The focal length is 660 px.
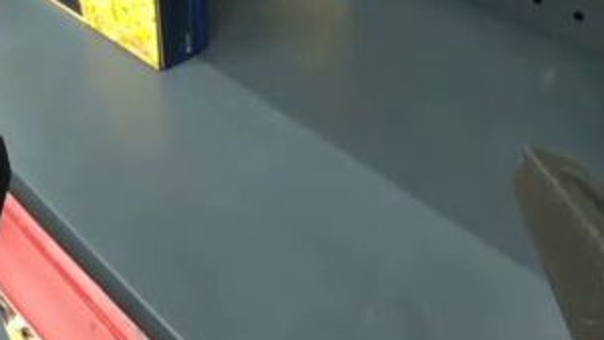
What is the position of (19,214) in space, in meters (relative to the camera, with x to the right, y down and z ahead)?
(-0.133, 0.021, 0.296)

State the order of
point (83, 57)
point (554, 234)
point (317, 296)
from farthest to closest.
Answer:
1. point (83, 57)
2. point (317, 296)
3. point (554, 234)

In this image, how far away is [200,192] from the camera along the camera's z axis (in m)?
0.30

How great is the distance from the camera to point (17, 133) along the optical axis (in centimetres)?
31.9

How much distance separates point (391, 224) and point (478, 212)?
0.04m

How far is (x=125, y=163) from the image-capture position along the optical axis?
1.016ft

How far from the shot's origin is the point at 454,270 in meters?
0.28

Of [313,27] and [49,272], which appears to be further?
[313,27]

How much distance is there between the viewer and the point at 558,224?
11.2cm

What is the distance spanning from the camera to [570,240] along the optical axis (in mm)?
109

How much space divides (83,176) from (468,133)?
18.8cm

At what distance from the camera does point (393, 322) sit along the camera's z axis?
10.28 inches

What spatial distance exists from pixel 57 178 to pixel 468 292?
0.618 feet

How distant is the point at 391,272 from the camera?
27.6 cm

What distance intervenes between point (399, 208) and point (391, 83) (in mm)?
90

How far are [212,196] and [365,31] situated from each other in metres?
0.16

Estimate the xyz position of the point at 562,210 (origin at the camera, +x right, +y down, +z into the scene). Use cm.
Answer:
(4.1, 0.6, 11.1)

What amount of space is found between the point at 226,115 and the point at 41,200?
10.2cm

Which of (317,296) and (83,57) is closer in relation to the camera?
(317,296)

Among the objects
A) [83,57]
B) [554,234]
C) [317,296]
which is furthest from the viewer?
[83,57]

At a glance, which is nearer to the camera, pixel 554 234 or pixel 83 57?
pixel 554 234

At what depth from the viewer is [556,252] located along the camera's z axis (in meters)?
0.11

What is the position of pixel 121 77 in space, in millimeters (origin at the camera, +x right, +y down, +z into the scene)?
(-100, -51, 356)
